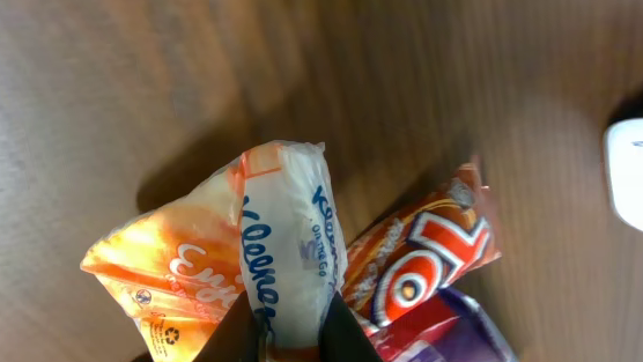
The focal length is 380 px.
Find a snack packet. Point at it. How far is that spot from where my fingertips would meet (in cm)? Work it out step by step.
Where the fingertips would meet: at (282, 311), depth ~ 9.5 cm
Snack packet: at (434, 242), depth ~ 14.2 cm
Ahead = object depth - fingertip depth = 14.2 - 9.5 = 4.7 cm
Right of the fingertips ~ 5.7 cm
Down from the fingertips ~ -1.0 cm
Total distance = sqrt(ahead**2 + right**2 + down**2) = sqrt(4.7**2 + 5.7**2 + (-1.0)**2) = 7.5 cm
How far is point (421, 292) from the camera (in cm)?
14.1
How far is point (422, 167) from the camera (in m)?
0.17
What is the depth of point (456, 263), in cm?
14.4
